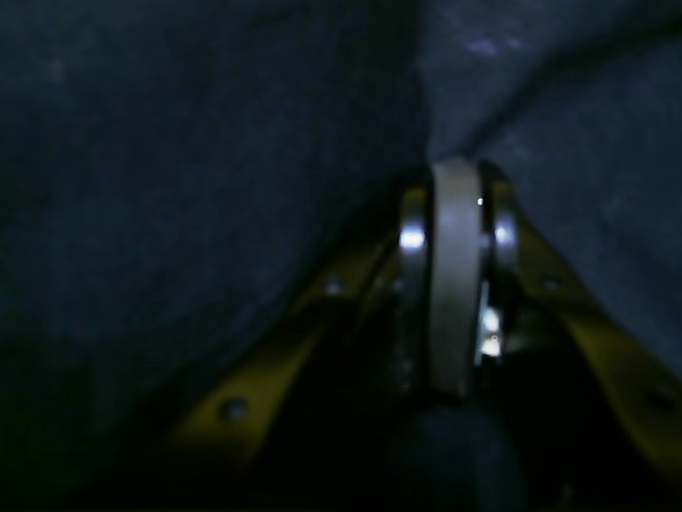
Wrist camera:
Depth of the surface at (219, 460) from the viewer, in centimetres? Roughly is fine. Roughly 6 centimetres
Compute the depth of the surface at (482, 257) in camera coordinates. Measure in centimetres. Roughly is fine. Roughly 10 centimetres
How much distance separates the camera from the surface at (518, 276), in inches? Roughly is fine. Roughly 3 inches
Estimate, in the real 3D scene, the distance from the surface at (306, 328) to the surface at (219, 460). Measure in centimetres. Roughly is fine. Roughly 2 centimetres
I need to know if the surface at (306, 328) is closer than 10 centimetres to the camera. Yep
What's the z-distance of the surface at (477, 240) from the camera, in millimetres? Roughly 97 millimetres
